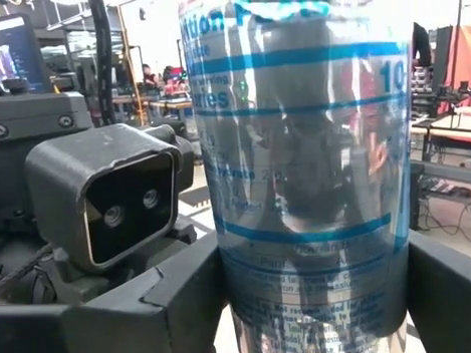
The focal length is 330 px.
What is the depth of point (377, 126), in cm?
6.9
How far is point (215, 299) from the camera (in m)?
0.087
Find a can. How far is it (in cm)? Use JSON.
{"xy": [299, 63], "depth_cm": 6.1}
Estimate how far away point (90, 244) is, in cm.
12.0
